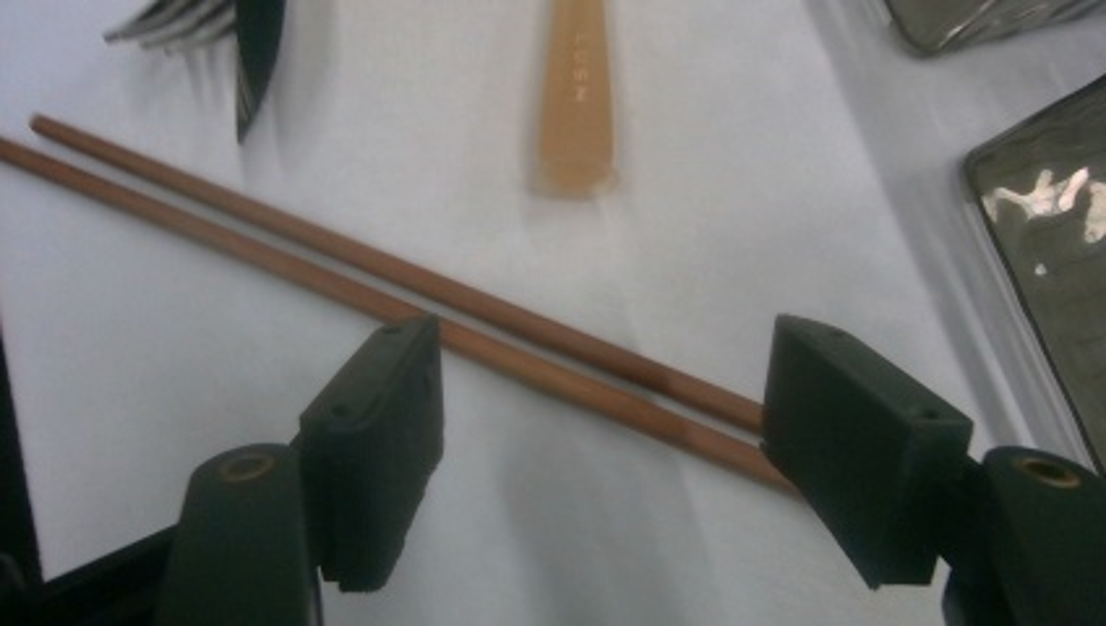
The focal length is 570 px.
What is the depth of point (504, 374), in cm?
13.5
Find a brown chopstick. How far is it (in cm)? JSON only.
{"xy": [692, 392], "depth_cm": 14.0}
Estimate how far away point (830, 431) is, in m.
0.08
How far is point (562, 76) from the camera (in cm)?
13.7
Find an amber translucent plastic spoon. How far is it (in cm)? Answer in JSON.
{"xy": [577, 176], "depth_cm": 13.5}
